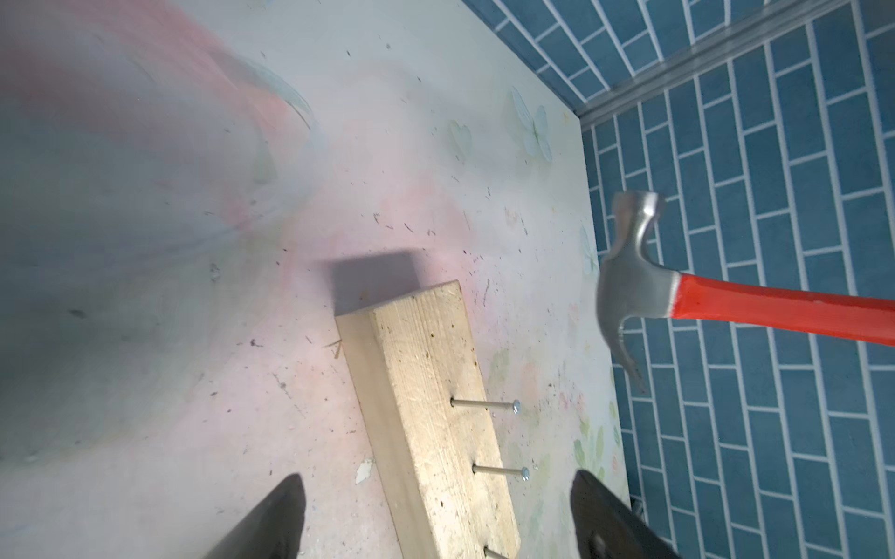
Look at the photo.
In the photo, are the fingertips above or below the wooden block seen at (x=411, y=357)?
In the photo, the fingertips are below the wooden block seen at (x=411, y=357).
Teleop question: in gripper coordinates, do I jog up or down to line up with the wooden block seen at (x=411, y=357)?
To aim directly at the wooden block seen at (x=411, y=357), the end effector must shift, in its own frame, down.
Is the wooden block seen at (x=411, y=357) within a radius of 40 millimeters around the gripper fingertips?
no
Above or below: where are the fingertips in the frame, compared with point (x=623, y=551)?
The fingertips appear above point (x=623, y=551) in the frame.
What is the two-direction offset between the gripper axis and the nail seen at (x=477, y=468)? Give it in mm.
The in-plane displacement from the gripper axis to the nail seen at (x=477, y=468) amounts to 27 millimeters to the right and 106 millimeters down.
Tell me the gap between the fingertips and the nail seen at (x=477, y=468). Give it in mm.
Straight-line range from the fingertips to the nail seen at (x=477, y=468): 135 millimeters.
